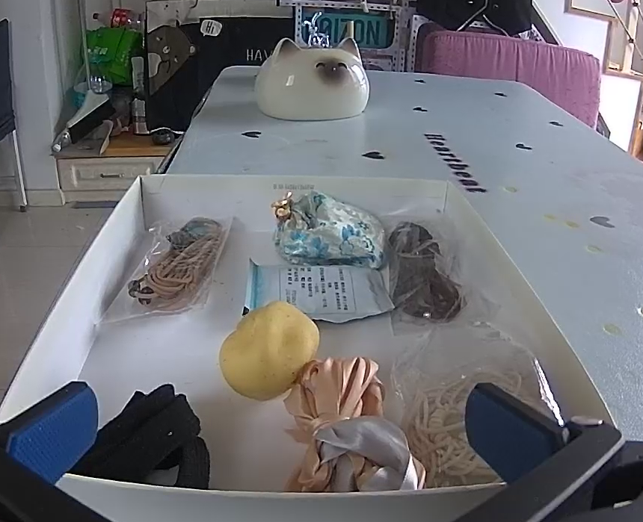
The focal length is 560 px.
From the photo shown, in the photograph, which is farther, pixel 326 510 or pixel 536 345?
pixel 536 345

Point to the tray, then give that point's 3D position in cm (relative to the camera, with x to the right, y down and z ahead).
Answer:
[132, 204], at (-15.4, -4.6, 43.6)

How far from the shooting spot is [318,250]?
1.331ft

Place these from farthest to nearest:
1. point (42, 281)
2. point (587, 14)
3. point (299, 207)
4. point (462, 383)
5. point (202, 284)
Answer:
point (587, 14)
point (42, 281)
point (299, 207)
point (202, 284)
point (462, 383)

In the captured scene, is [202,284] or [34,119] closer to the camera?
[202,284]

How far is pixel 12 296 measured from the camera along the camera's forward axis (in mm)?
1642

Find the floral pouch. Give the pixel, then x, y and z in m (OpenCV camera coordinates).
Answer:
(330,231), at (0.006, -0.021, 0.409)

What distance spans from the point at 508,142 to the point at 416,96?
0.896 ft

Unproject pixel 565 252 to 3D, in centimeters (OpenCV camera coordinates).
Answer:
(22.9, -0.8, 48.7)

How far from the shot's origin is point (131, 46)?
220.2 cm

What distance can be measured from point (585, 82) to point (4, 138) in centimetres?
238.8

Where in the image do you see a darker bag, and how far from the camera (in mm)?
(425, 272), 402 mm

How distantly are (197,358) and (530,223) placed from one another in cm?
37.0

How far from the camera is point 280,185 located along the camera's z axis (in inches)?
18.50

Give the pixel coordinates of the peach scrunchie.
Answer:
(344, 422)

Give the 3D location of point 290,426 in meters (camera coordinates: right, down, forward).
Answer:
(-0.015, 0.086, 0.281)

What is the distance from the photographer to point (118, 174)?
7.201ft

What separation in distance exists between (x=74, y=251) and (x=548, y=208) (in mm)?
1759

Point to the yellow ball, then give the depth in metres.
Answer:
[268, 347], 0.274 metres

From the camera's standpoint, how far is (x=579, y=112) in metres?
2.006

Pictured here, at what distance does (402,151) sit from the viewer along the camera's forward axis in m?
0.718

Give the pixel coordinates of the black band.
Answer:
[163,432]

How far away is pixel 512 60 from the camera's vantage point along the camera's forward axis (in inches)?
75.84
